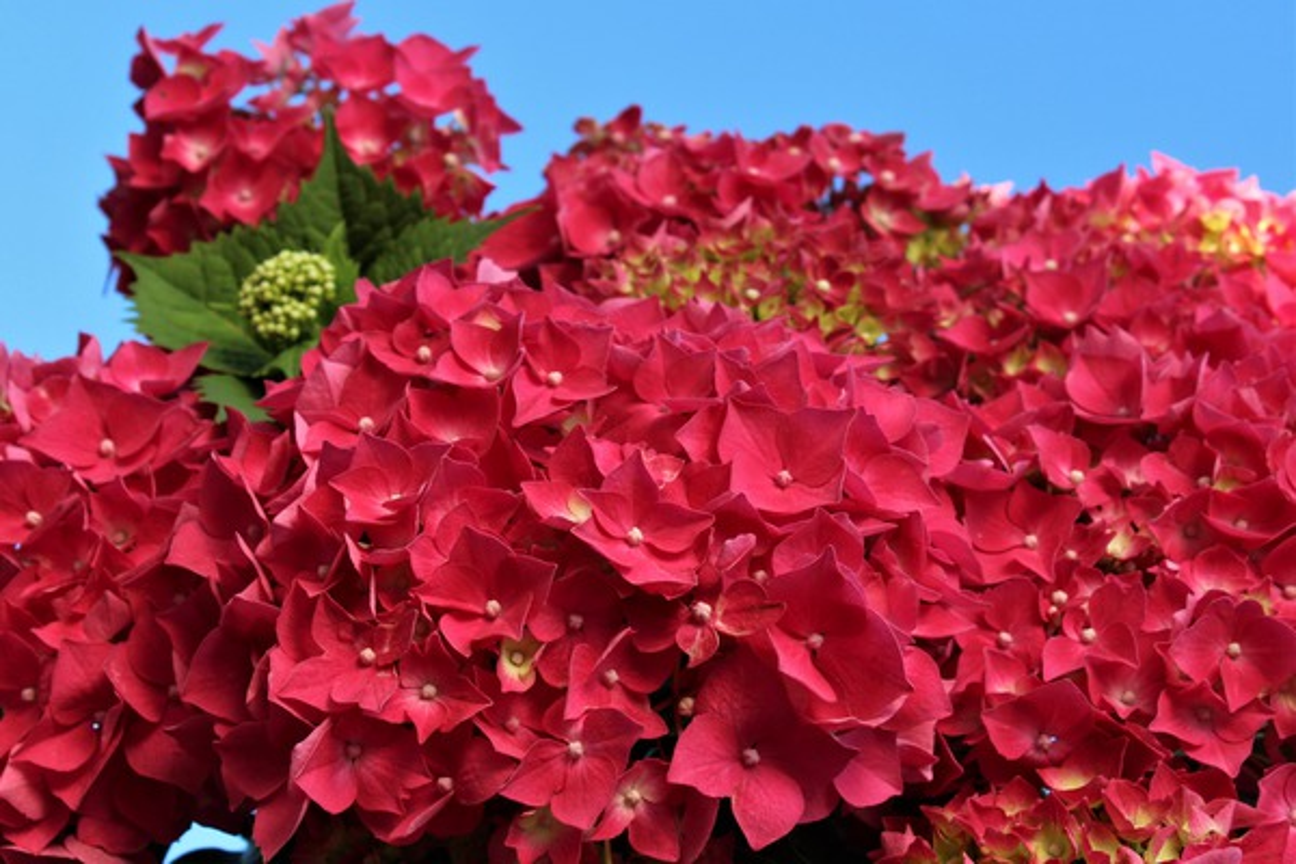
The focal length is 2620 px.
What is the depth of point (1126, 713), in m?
0.66
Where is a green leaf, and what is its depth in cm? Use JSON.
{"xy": [348, 206], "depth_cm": 83.4}
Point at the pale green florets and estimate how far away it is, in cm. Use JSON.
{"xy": [286, 297], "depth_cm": 78.5}
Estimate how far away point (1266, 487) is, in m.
0.69
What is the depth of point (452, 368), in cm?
66.6
